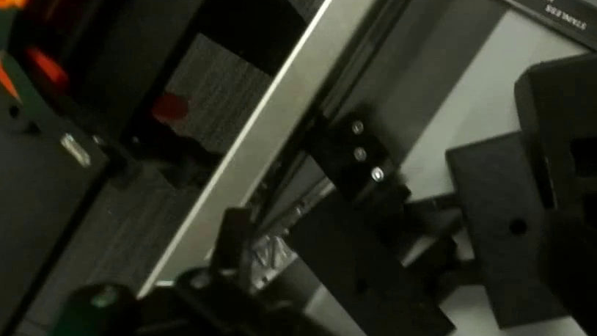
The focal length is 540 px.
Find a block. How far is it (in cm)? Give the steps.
Location: (502, 252)
Edges: (482, 140), (533, 323)
Size in the image = √((533 - 482)² + (323 - 140)²) = 190 px
True size ≈ 7.6 cm
Depth = focal length · true size / size in the image = 540 · 7.6 / 190 = 21.6 cm
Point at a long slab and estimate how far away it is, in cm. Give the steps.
Location: (370, 270)
Edges: (340, 304), (396, 257)
Size in the image = √((396 - 340)² + (304 - 257)²) = 73 px
True size ≈ 3.1 cm
Depth = focal length · true size / size in the image = 540 · 3.1 / 73 = 22.9 cm
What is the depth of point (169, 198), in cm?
117.5
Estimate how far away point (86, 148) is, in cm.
25.7
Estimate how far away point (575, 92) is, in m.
0.21
